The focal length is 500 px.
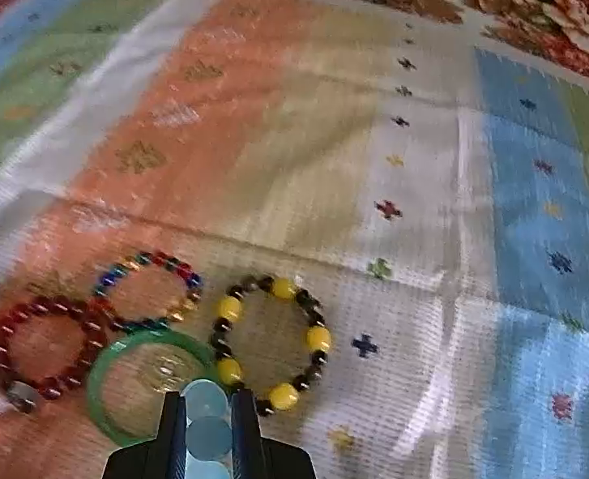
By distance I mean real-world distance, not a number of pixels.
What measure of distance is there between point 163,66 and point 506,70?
398mm

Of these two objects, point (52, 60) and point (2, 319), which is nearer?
point (2, 319)

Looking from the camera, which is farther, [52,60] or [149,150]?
[52,60]

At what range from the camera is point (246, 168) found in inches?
14.78

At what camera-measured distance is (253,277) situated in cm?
30.6

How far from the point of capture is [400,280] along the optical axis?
31.8 cm

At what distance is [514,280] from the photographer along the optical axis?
1.075 feet

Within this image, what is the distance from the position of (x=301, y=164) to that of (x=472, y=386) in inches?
8.05

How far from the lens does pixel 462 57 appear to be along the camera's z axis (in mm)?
546

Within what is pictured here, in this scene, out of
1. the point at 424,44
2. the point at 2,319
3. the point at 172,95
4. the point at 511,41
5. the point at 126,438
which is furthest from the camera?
the point at 511,41

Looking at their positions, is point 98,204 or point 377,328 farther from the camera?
point 98,204

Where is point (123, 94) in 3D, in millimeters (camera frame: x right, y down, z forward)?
(-154, -138, 430)

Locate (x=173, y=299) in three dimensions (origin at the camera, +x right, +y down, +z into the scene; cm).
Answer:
(-7.3, 3.6, 29.7)

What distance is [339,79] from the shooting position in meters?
0.473

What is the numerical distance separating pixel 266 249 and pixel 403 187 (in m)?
0.126

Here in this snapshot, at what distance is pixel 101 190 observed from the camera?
347 mm

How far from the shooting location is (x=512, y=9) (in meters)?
0.667

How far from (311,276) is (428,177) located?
0.474ft

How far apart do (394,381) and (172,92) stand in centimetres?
31.8

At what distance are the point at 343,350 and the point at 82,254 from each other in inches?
7.08

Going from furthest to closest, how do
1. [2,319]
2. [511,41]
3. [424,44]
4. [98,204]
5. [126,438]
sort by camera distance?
[511,41], [424,44], [98,204], [2,319], [126,438]

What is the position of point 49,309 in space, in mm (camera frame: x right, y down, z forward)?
(-149, 41, 277)

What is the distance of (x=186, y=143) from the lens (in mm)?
389
